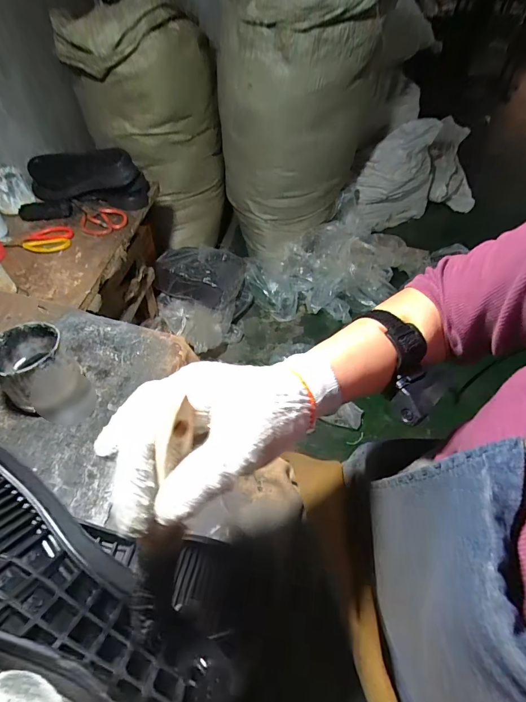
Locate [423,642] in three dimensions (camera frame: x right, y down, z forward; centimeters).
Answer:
(10.1, 18.3, 21.5)

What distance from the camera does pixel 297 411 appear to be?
234mm

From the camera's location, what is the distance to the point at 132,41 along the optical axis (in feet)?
2.934

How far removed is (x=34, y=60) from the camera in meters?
1.008

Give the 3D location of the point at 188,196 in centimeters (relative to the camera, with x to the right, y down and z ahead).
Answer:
(-29.0, -59.9, 133.0)

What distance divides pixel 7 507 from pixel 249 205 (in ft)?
4.485

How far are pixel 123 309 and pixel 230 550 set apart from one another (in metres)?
0.768

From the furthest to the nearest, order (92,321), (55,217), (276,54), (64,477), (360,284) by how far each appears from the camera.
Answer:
(360,284), (276,54), (55,217), (92,321), (64,477)

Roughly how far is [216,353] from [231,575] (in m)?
0.872

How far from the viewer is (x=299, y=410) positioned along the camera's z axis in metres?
0.236

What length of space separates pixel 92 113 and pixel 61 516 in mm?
1357

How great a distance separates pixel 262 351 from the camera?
126.0 centimetres

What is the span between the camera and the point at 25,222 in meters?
0.864

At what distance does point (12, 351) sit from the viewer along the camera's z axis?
1.517 feet

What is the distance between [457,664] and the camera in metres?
0.177

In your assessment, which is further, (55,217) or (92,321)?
(55,217)

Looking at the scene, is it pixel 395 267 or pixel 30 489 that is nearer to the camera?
pixel 30 489

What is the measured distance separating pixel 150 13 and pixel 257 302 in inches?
35.18

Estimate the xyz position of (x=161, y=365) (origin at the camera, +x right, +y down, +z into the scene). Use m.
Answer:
(-0.151, 0.021, 0.507)

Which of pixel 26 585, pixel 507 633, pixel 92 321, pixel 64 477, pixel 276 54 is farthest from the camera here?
pixel 276 54

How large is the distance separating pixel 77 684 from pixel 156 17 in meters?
1.339

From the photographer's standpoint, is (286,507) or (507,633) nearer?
(507,633)

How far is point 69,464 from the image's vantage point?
41.0 centimetres
